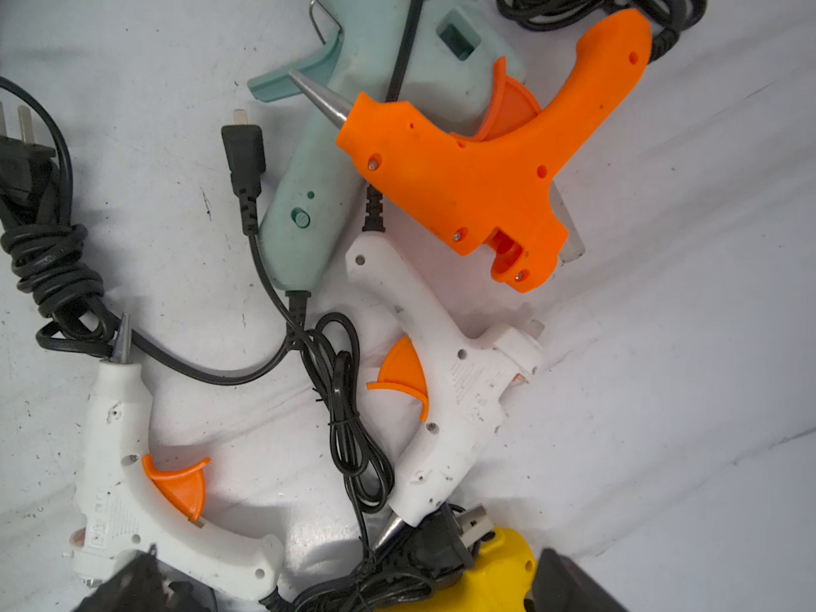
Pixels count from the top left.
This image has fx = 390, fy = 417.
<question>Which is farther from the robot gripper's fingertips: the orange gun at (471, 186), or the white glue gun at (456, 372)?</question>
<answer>The orange gun.</answer>
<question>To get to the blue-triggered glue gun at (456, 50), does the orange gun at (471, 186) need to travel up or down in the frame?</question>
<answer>Up.</answer>
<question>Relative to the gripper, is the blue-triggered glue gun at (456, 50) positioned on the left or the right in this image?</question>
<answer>Right.</answer>
